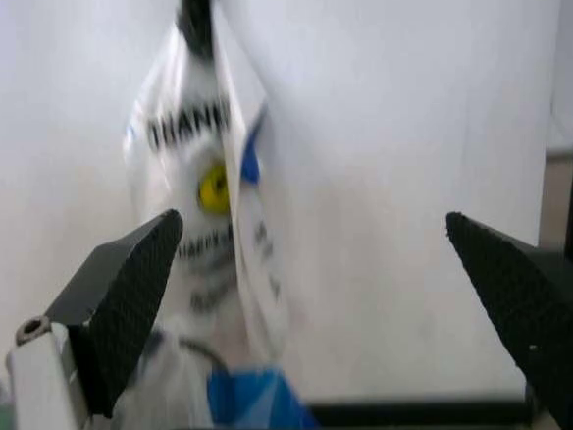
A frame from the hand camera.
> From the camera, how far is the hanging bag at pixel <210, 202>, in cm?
49.4 cm.
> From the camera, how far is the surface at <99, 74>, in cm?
50.9 cm.
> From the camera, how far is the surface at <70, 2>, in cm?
49.1 cm.
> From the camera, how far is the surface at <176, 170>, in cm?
47.7 cm.
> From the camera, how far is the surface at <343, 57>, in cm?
48.6 cm.
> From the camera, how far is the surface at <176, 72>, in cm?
46.7 cm.
